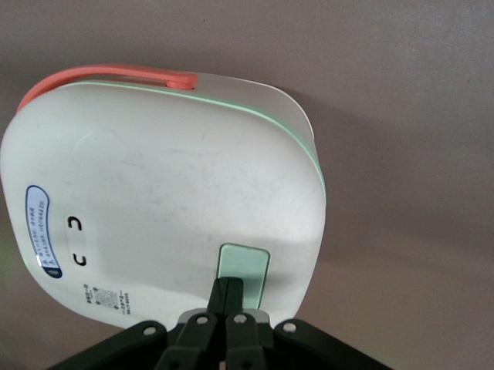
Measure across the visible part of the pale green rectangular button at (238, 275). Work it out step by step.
True span ≈ 2.6 cm
Endpoints: (217, 271), (265, 281)
Span in the image = √((265 − 217)² + (281 − 271)²) = 49 px
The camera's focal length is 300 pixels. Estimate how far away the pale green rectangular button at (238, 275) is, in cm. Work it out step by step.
Depth = focal length × true span ÷ span in the image = 300 × 2.6 ÷ 49 = 15.9 cm
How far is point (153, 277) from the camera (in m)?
0.170
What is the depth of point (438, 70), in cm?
25.9
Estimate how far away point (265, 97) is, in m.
0.227
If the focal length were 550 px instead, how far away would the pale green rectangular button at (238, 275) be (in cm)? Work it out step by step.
Depth = focal length × true span ÷ span in the image = 550 × 2.6 ÷ 49 = 29.2 cm
